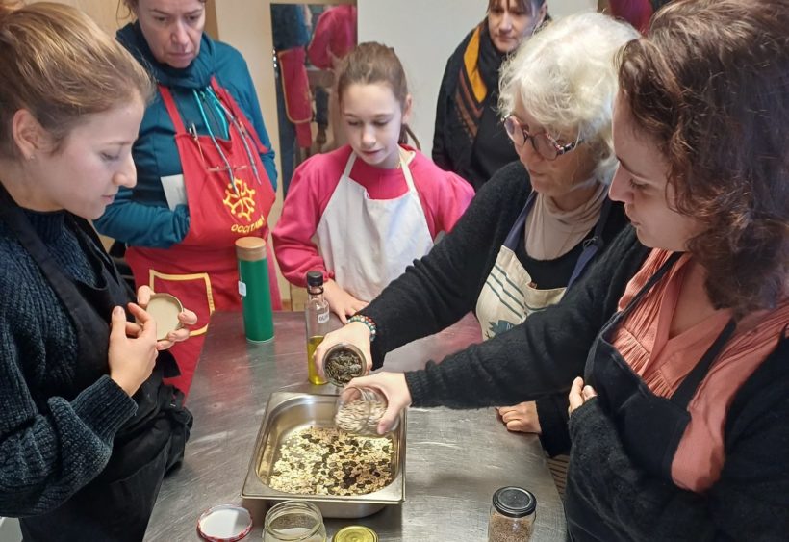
The width of the small glass jar at (361, 411) is 0.08 m.
Based on the photo, the length of the green metal tin at (255, 293) is estimated at 0.20 m.
The dark scarf at (477, 80) and the small glass jar at (361, 411) are 1.20 m apart.
